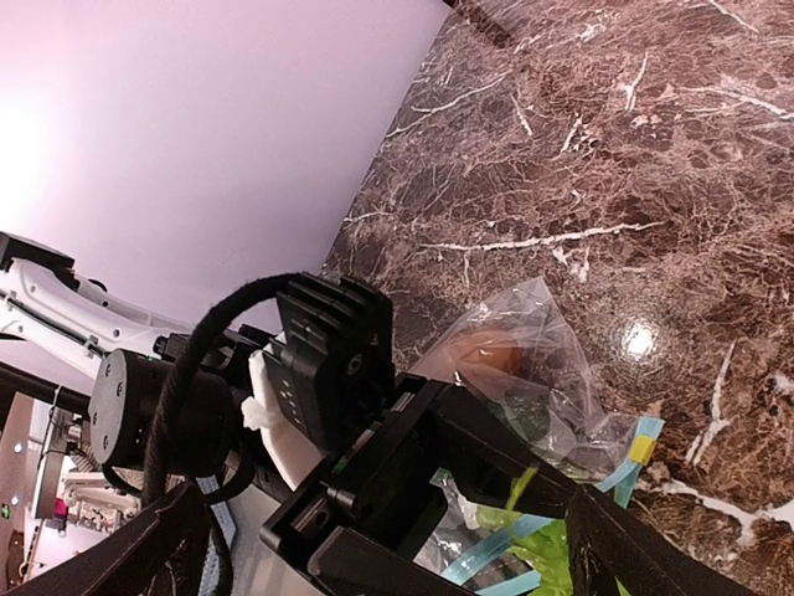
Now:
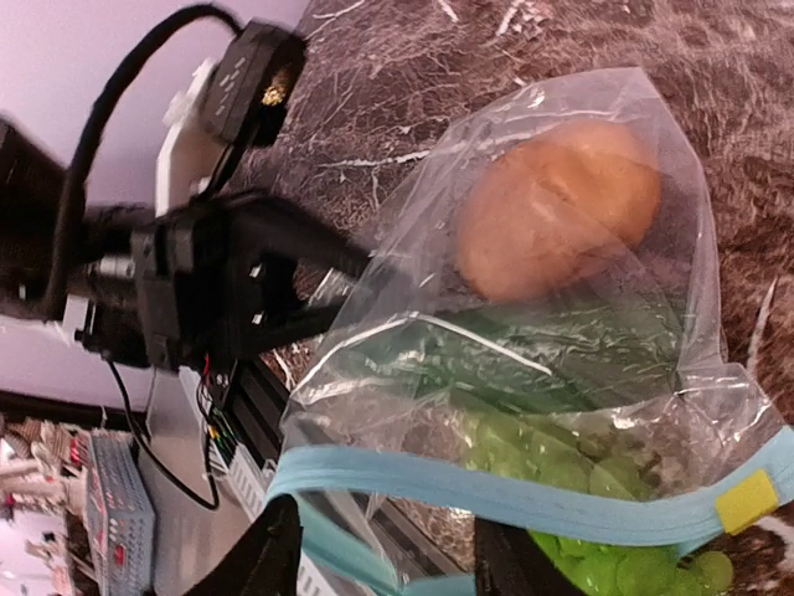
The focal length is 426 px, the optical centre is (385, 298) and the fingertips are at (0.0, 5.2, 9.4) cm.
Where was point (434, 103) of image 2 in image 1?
[513, 204]
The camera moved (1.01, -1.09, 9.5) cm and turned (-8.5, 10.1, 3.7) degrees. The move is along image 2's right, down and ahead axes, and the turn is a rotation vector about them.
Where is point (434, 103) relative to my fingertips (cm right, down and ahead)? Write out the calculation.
Same point in image 1: (513, 204)
Lens distortion: too large to triangulate
Depth ~ 27.5 cm
Right of the camera ~ 3.4 cm
Down from the camera ~ -13.6 cm
Offset = (right, down, depth) - fingertips = (3.4, -13.6, 27.5) - (0.0, 5.2, 9.4) = (3.4, -18.8, 18.1) cm
Would the fingertips close on that exact spot? no
